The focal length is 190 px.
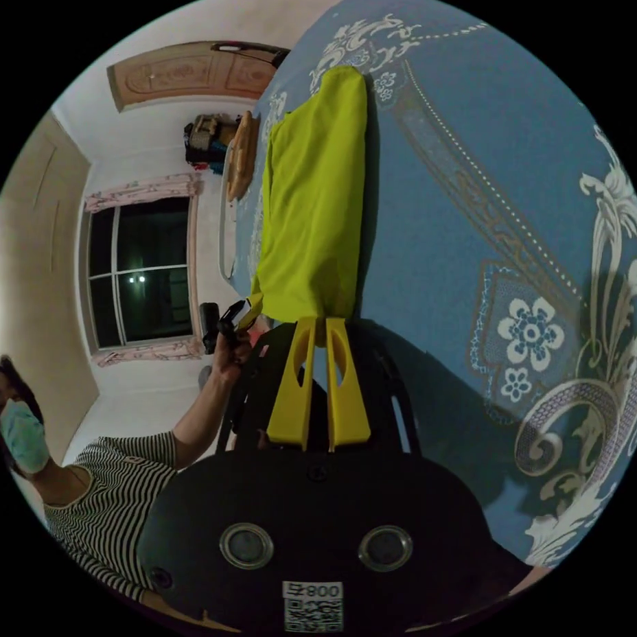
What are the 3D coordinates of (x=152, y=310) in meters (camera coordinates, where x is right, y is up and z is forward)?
(-3.567, 0.196, 3.216)

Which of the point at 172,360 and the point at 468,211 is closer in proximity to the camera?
the point at 468,211

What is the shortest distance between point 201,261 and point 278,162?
3.82 metres

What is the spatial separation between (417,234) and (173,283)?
448.6cm

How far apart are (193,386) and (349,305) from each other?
4.55 metres

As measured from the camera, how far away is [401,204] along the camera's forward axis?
0.535ft

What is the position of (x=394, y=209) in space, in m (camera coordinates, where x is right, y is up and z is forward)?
(0.078, 0.112, 0.172)

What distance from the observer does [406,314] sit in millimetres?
177

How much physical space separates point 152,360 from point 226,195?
372.2 cm

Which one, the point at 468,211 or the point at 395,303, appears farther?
the point at 395,303

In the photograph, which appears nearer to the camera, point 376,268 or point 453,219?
point 453,219

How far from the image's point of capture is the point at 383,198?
0.18 m

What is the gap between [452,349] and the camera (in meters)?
0.14

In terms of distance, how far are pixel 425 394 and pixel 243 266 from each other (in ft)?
3.41

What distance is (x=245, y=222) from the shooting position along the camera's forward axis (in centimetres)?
91.1

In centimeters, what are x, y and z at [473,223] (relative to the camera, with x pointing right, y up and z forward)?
(11.9, 7.4, 10.8)

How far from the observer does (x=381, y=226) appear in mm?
190

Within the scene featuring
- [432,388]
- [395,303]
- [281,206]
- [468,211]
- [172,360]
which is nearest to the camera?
[468,211]

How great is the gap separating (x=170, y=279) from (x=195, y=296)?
687 millimetres

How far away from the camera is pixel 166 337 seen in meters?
3.48

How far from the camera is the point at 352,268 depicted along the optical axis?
0.686 feet

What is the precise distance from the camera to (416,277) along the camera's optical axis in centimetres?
16.3

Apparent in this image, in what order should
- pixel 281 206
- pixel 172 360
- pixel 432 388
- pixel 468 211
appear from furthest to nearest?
pixel 172 360 → pixel 281 206 → pixel 432 388 → pixel 468 211
